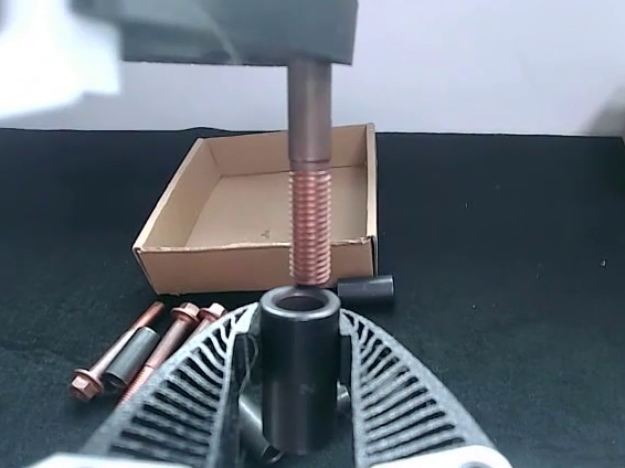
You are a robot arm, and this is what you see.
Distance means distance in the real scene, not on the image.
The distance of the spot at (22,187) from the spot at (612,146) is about 55 centimetres.
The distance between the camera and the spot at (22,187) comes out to 51 centimetres.
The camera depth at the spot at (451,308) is 30 centimetres.
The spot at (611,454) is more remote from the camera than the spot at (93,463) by 14 centimetres.
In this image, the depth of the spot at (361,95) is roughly 48 centimetres.
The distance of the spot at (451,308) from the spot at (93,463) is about 25 centimetres.
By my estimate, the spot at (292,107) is 12 centimetres from the camera.
